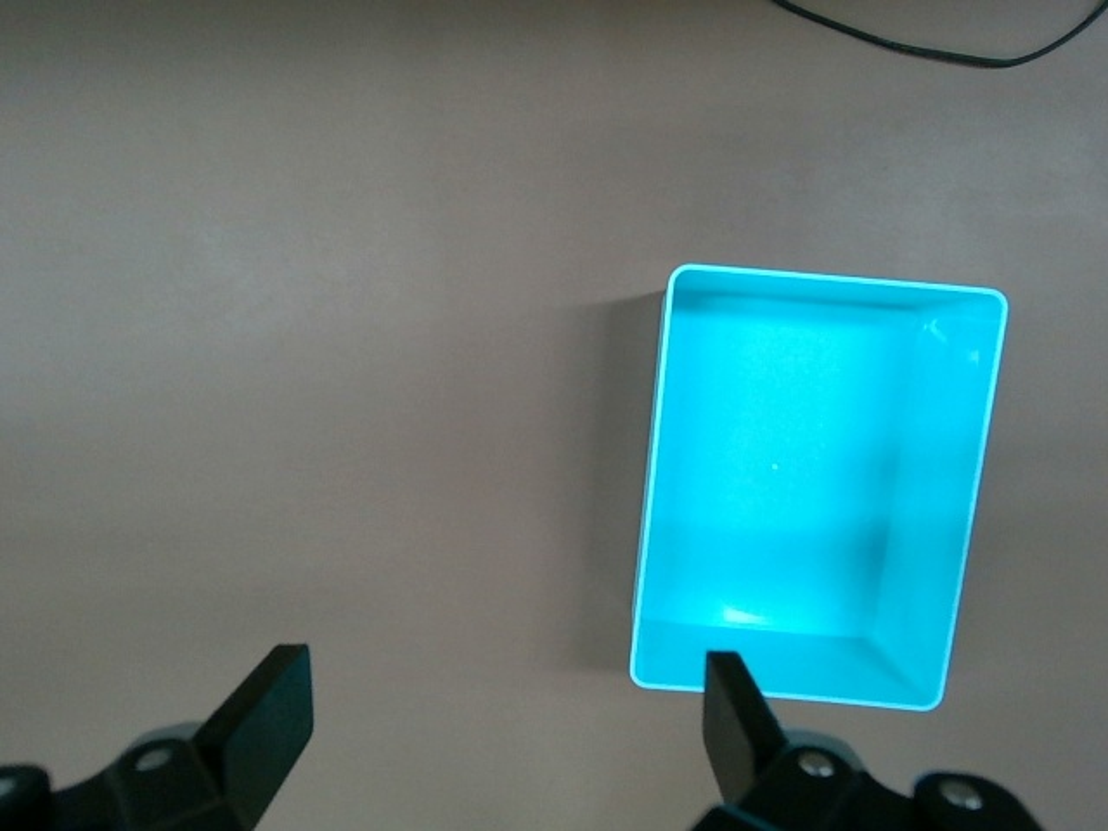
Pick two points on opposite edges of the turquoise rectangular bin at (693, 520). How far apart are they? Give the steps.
Actual size ≈ 25.1 cm
Edges: (648, 471), (977, 504)
Size in pixels = √((977 - 648)² + (504 - 471)²) = 331 px
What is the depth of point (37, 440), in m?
0.604
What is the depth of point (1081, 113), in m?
0.542
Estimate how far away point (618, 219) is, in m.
0.564
